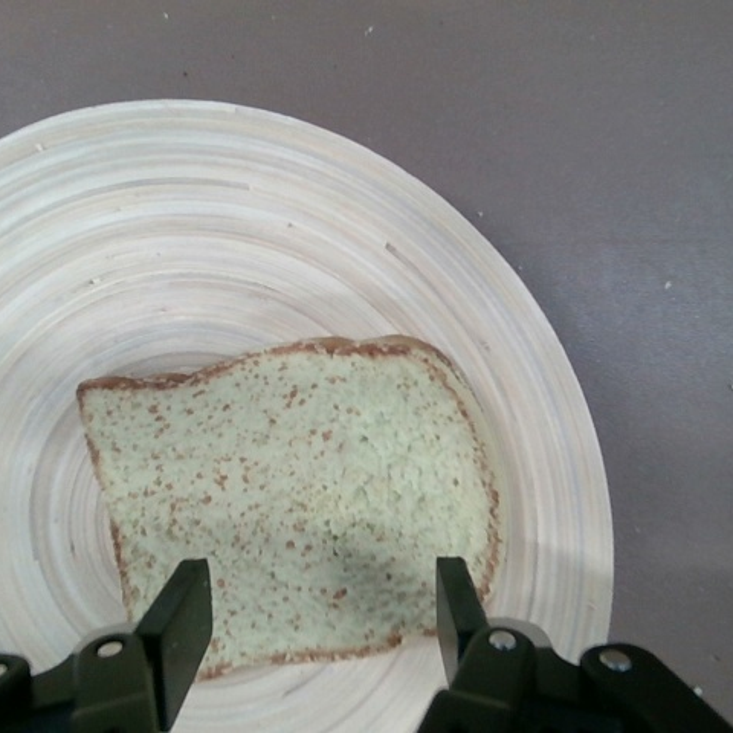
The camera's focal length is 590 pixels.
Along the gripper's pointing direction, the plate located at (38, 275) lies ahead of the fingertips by 6 cm.
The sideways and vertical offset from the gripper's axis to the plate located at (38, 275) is 10 cm to the left and 9 cm up.
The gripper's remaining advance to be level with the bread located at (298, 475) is 4 cm.
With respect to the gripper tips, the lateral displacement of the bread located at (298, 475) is 1 cm to the left.
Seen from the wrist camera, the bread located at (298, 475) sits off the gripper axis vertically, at 2 cm up.
